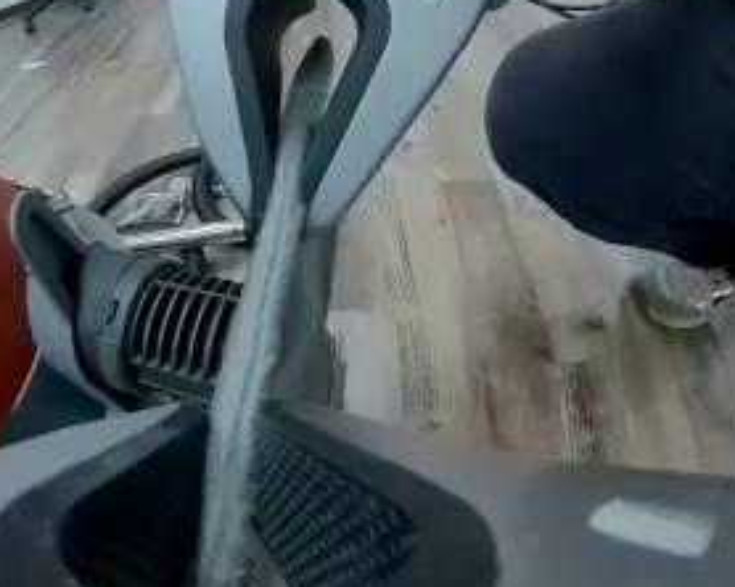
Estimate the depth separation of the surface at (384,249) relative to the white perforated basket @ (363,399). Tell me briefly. I can't spot any white perforated basket.
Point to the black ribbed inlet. (175,329)
